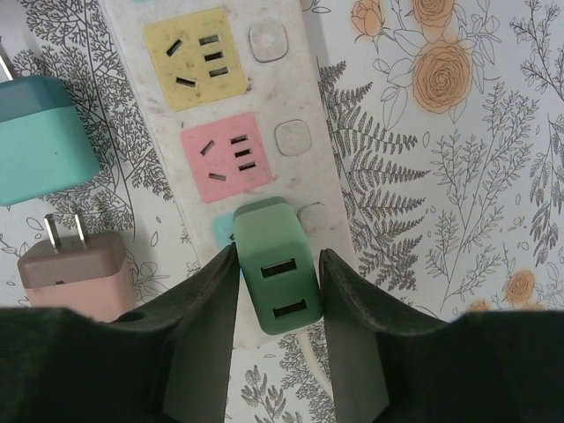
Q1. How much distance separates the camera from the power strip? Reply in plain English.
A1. The camera is 153 mm from the power strip.

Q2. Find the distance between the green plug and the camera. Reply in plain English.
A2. Around 130 mm.

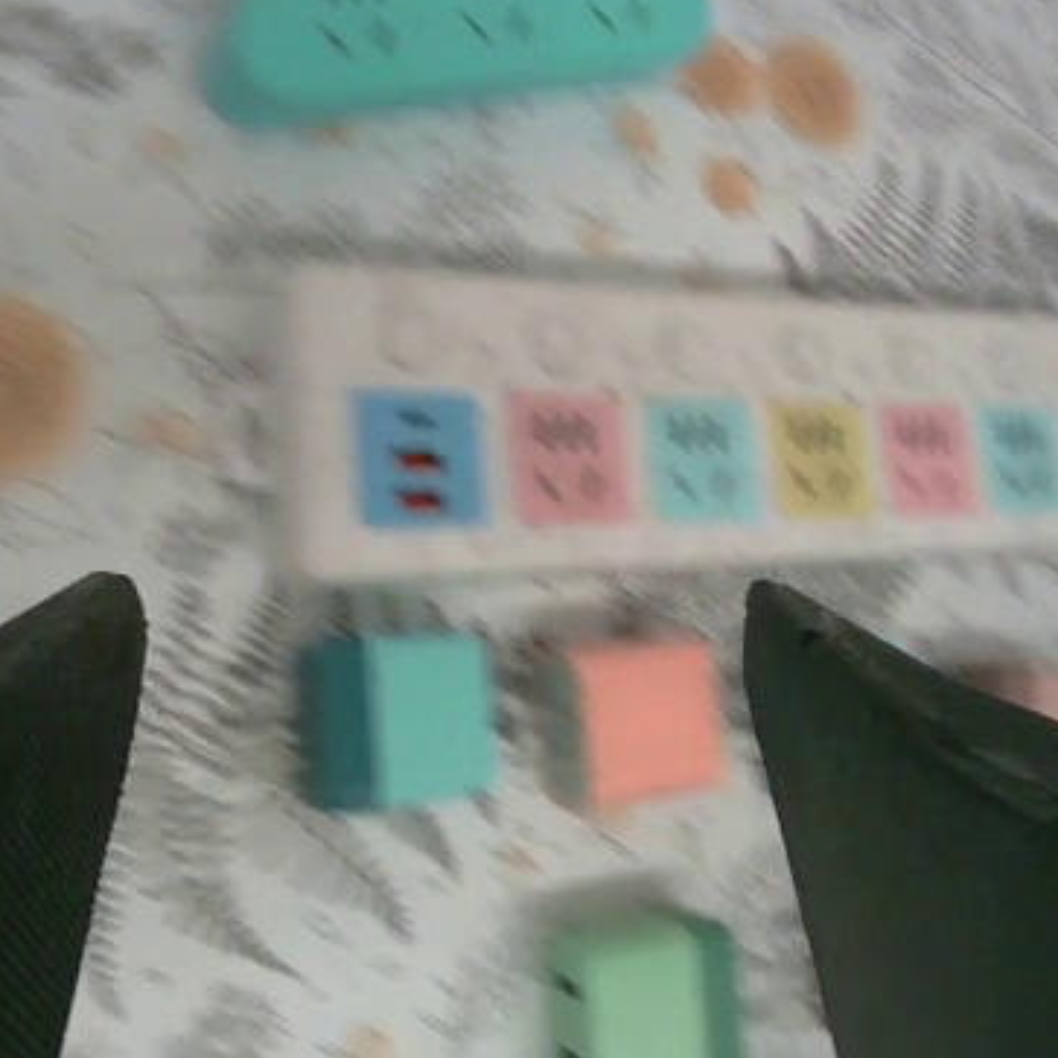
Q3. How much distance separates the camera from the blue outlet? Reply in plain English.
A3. The camera is 282 mm from the blue outlet.

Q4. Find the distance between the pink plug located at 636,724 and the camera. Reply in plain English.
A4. Around 297 mm.

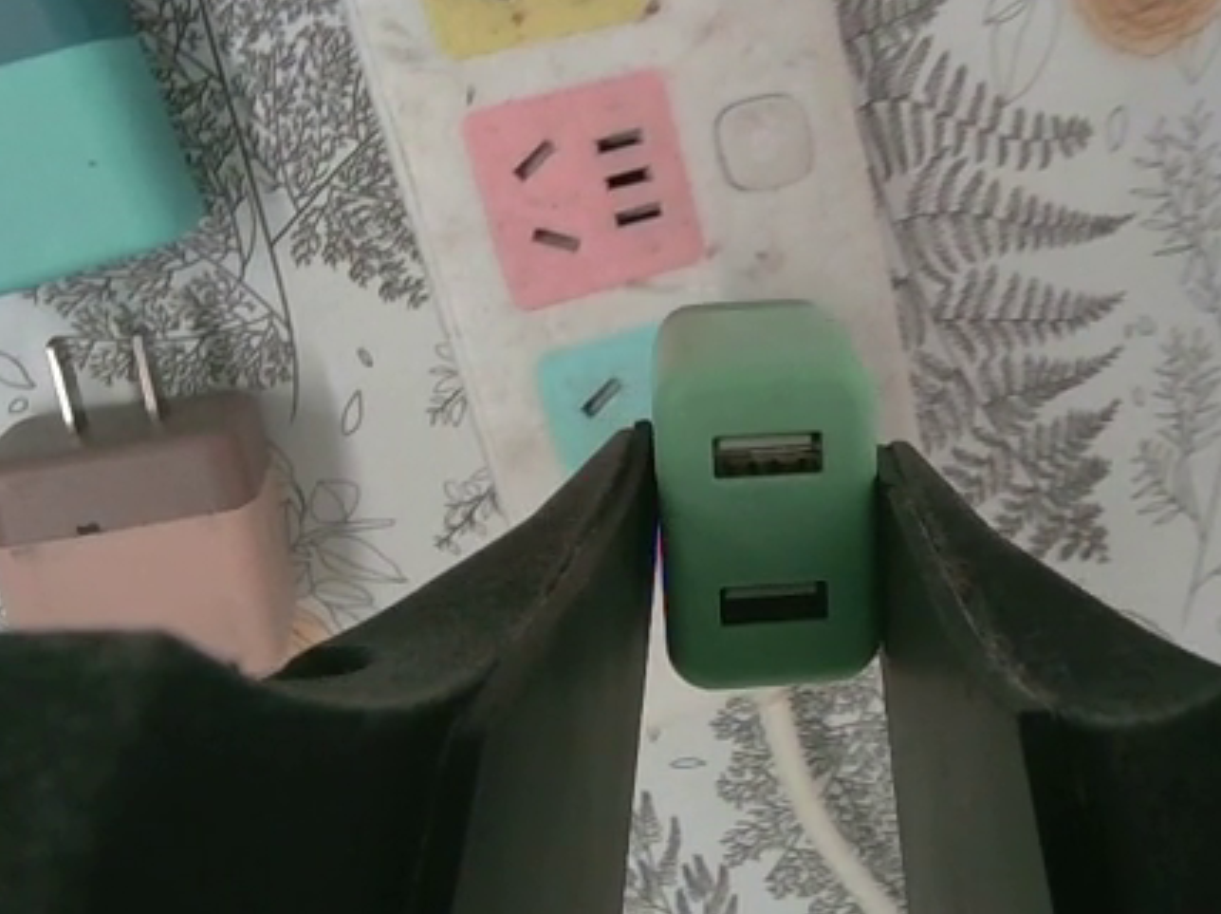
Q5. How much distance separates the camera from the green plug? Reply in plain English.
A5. The camera is 129 mm from the green plug.

